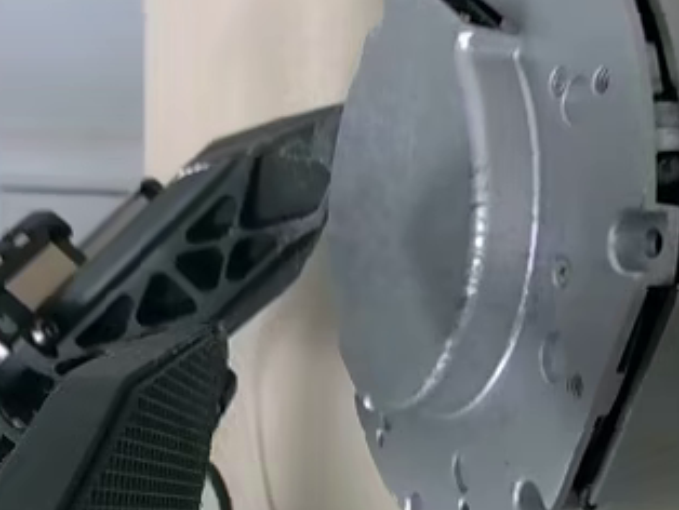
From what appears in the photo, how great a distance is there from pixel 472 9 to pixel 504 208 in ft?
0.089

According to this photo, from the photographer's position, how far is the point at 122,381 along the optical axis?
0.075 m

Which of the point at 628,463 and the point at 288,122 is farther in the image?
the point at 288,122

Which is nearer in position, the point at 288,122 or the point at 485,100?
the point at 485,100

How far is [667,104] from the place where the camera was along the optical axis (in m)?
0.073

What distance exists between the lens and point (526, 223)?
9.0 centimetres

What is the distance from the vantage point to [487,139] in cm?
9.0

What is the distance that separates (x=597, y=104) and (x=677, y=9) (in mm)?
12

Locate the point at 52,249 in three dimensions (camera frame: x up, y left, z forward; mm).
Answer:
(1, 57, 176)

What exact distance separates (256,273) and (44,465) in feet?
0.256

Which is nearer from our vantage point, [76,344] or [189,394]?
[189,394]

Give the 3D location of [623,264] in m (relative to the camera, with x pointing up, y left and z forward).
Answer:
(-0.001, -0.027, 0.079)

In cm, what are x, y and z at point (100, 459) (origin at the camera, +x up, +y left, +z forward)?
(-1.5, 1.8, 6.6)

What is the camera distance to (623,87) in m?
0.078

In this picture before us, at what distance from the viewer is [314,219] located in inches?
5.61

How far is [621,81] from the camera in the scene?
7.8cm

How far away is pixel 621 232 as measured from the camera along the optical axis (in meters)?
0.079

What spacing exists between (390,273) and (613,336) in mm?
45

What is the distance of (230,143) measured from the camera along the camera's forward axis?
145 millimetres

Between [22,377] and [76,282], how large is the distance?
0.026 metres

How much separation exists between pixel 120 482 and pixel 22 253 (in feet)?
0.383
